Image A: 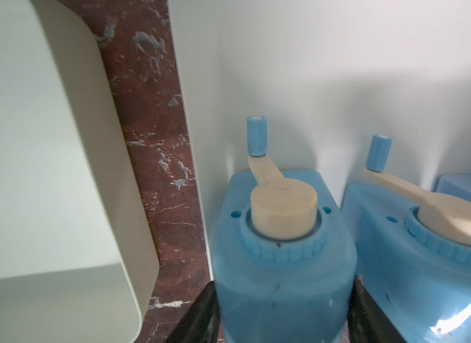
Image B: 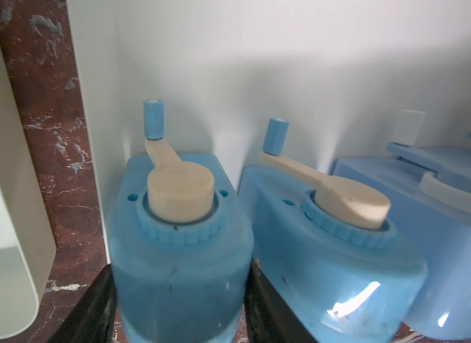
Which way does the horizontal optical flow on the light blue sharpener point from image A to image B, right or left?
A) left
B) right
A)
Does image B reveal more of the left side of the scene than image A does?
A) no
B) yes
A)
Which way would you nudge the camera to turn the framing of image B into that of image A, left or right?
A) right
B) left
B)
